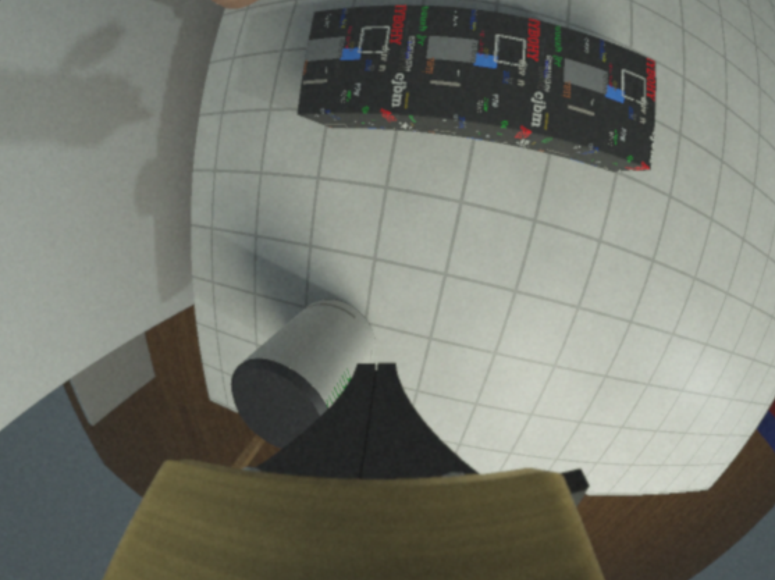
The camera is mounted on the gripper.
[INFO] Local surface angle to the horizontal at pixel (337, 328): 90 deg
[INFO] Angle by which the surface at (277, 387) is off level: 0 deg
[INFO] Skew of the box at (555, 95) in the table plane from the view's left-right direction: 6 deg
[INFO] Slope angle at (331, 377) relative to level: 90 deg
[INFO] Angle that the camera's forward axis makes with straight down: 22 deg
